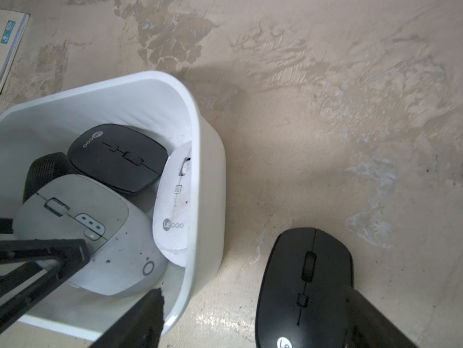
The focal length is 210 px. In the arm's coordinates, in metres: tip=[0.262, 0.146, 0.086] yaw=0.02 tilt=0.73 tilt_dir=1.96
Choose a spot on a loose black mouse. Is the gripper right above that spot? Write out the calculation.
Loose black mouse: pixel (303, 290)
Spot straight below the gripper: (276, 280)
Gap right in the picture ≈ 0.018 m
Gap up in the picture ≈ -0.004 m
Picture right, in the arm's axes = (cos(yaw), sin(yaw)) = (cos(0.02), sin(0.02)) = (1.000, 0.020)
Picture up, in the arm's axes = (-sin(yaw), cos(yaw)) = (-0.020, 1.000)
Move = gap right · picture right + gap up · picture up = 0.018 · (1.000, 0.020) + (-0.004) · (-0.020, 1.000) = (0.018, -0.004) m
New position = tip + move = (0.262, 0.146) + (0.018, -0.004) = (0.280, 0.142) m
Distance to move = √(0.018² + (-0.004)²) = 0.018 m
Lined up (within 0.02 m)? 0.018 < 0.02, so yes
